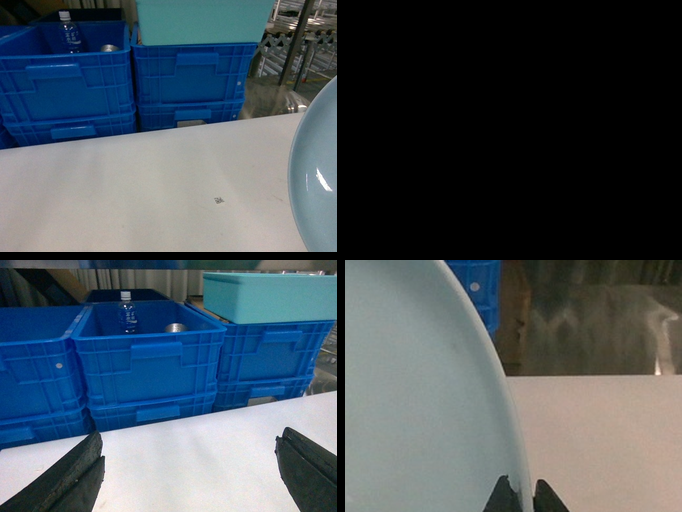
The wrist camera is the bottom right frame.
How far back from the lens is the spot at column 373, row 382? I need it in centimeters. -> Roughly 12.3 cm
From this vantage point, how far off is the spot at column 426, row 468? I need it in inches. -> Roughly 4.5 in
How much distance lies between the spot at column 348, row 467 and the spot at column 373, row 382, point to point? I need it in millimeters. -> Roughly 21 mm
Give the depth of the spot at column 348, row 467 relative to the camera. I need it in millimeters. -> Roughly 121 mm
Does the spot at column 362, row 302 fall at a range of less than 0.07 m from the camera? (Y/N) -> N
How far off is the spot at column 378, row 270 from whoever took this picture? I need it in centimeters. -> Roughly 12.4 cm
